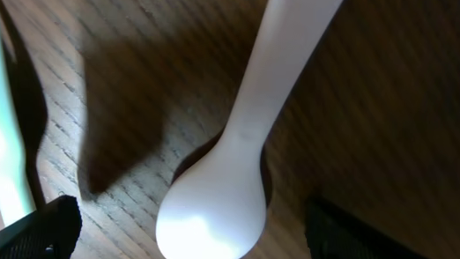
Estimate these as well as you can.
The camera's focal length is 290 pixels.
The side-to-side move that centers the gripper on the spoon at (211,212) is 8 millimeters to the right.
